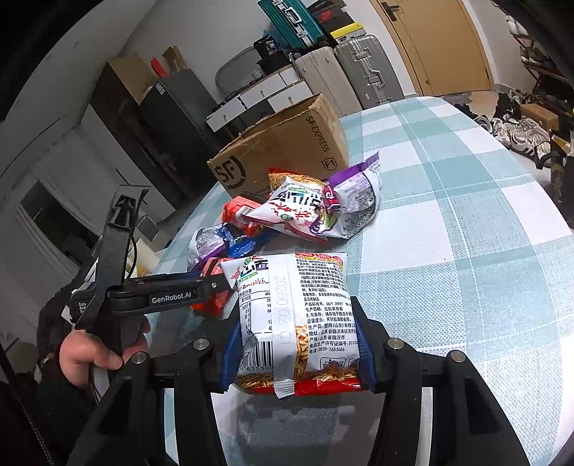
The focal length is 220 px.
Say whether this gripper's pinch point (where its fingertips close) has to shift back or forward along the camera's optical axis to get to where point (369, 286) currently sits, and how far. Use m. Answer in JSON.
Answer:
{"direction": "forward", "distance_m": 0.028}

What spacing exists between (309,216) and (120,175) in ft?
11.402

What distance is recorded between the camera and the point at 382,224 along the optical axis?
192 millimetres

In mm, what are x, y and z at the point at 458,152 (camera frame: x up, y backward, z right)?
(118, -198, 198)

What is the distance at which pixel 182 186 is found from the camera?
2.459 meters

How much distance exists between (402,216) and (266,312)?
0.156m

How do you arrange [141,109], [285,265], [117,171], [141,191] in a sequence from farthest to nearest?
[117,171]
[141,109]
[141,191]
[285,265]

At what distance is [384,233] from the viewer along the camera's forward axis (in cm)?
18.3

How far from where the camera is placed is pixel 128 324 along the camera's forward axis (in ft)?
0.444

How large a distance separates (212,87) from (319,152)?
238.7 centimetres

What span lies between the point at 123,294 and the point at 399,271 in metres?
0.208

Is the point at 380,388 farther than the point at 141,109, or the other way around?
the point at 141,109

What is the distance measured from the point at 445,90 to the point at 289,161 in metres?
2.260

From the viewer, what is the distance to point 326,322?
0.087 metres

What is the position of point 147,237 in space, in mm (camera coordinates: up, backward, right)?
(90, -1567, -1270)

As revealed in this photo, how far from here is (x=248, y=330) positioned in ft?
0.278

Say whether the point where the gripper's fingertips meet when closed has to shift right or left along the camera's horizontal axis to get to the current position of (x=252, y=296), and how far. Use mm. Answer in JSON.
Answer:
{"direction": "left", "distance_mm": 21}

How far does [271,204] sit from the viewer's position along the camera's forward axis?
0.685 feet

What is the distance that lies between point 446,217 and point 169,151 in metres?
2.657

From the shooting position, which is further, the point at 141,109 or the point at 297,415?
the point at 141,109

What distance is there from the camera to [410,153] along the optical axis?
9.55 inches

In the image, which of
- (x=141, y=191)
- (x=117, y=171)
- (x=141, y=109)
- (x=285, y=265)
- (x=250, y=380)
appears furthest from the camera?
(x=117, y=171)

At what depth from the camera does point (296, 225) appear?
7.82 inches

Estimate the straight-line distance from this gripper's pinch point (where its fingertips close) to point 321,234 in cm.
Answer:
7.6

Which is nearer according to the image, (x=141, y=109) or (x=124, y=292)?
(x=124, y=292)

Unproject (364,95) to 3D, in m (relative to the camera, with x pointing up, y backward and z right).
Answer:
(1.138, -1.295, 0.503)

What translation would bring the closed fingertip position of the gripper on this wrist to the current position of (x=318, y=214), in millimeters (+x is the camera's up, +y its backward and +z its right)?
(67, -71, 18)
